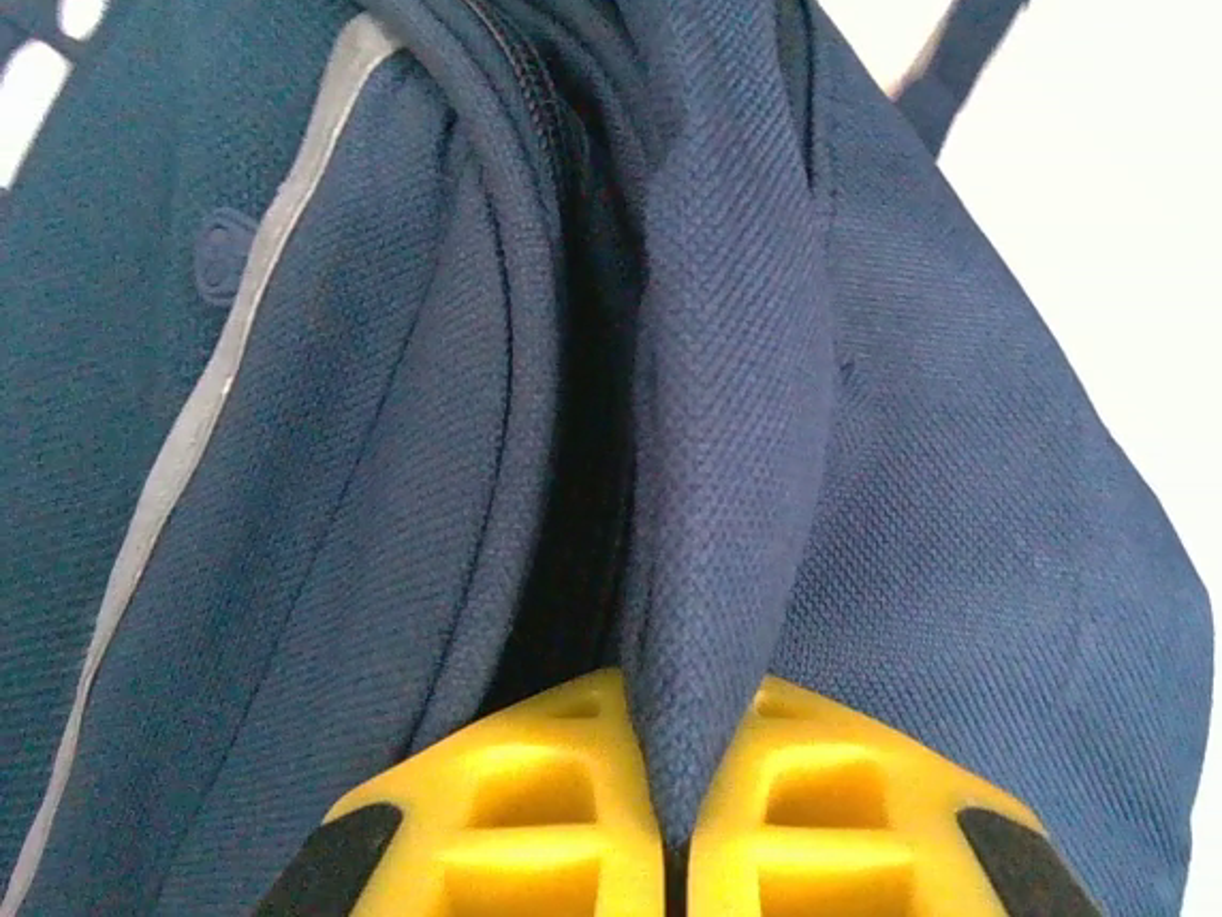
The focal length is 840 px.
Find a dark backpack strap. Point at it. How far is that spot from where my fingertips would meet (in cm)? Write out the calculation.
Where the fingertips would meet: at (676, 718), depth: about 9.4 cm
Dark backpack strap: at (979, 18), depth: about 27.9 cm
Forward = object depth - fingertip depth = 27.9 - 9.4 = 18.5 cm
Right of the fingertips: about 10.3 cm
Down from the fingertips: about -16.6 cm
Straight-line distance = sqrt(forward^2 + right^2 + down^2) = sqrt(18.5^2 + 10.3^2 + (-16.6)^2) = 26.9 cm
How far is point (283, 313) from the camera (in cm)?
9.6
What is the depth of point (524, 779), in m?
0.07
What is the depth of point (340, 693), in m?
0.08
